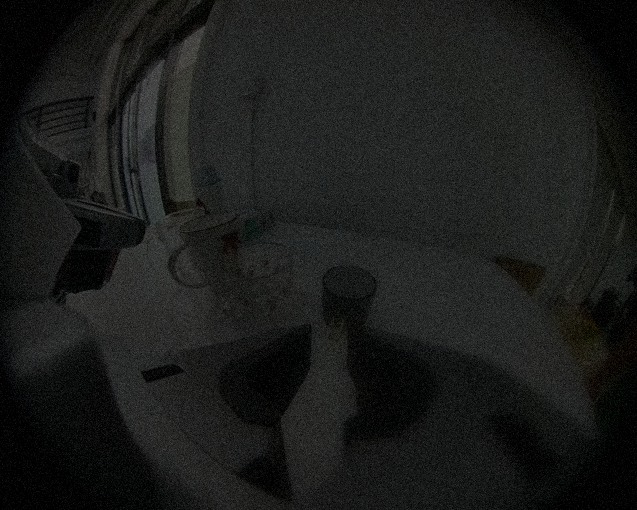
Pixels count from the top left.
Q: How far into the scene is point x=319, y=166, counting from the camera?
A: 45.9 cm.
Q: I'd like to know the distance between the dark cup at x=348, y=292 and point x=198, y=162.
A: 82.8 cm.
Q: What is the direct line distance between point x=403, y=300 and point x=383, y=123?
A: 49.7 cm.
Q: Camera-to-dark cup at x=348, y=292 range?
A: 13.1 cm.
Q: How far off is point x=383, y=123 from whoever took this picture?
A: 35.6 cm.
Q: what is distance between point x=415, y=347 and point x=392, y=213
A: 43.9 cm.
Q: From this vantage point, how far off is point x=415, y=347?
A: 13.2 cm.
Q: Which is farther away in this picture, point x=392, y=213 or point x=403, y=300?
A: Point x=392, y=213.
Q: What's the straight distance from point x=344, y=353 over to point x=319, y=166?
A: 50.6 cm.
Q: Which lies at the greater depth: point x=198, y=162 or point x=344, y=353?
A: Point x=198, y=162.
